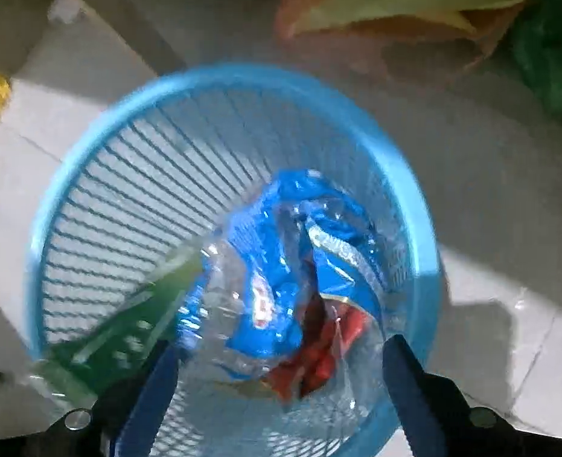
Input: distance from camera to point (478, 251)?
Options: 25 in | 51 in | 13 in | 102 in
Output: 13 in
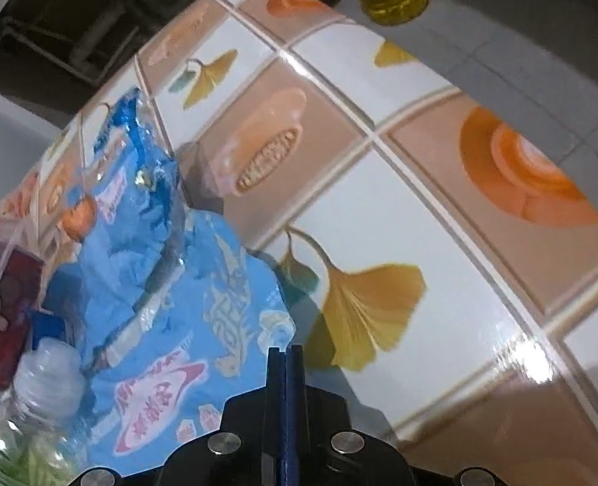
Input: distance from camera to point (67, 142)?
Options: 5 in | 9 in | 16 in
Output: 16 in
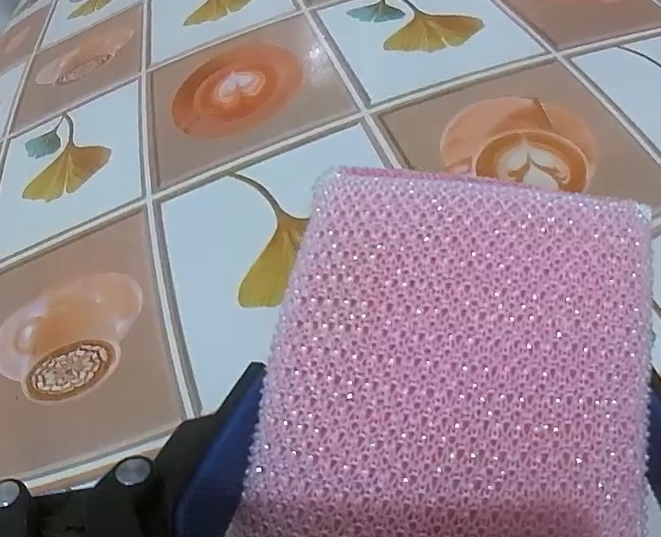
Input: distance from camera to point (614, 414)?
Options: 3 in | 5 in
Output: 3 in
